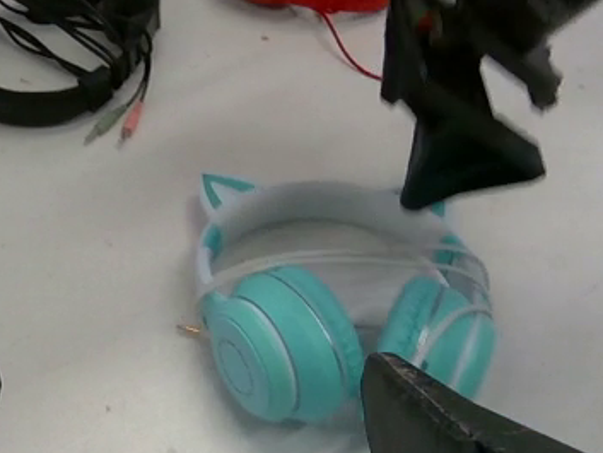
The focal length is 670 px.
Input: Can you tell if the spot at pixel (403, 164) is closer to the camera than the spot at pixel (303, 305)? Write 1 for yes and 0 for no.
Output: 0
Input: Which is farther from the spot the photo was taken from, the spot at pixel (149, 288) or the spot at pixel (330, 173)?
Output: the spot at pixel (330, 173)
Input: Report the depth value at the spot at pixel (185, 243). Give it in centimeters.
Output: 44.4 cm
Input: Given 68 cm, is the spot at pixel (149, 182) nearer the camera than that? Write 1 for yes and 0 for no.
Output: 1
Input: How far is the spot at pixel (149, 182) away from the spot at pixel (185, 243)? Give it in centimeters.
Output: 6.0 cm
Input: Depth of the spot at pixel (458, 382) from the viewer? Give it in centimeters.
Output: 33.5 cm
